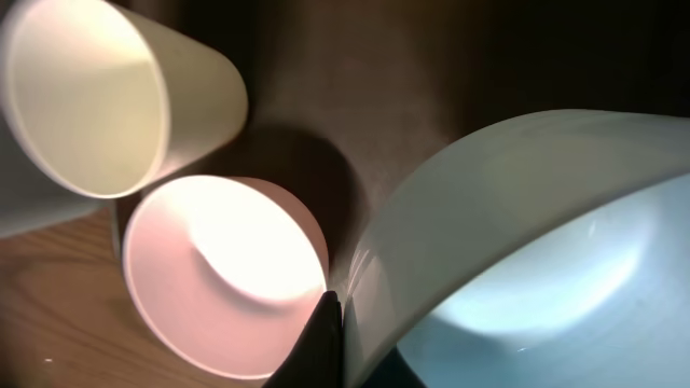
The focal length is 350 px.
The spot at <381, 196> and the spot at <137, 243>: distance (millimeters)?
141 mm.

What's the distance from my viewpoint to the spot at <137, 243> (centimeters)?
19.7 cm.

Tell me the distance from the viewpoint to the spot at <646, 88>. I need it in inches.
6.4 in.

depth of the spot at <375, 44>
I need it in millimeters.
184 mm.

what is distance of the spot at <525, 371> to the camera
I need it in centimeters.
12.9 cm.

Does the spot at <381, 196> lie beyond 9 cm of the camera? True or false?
True.

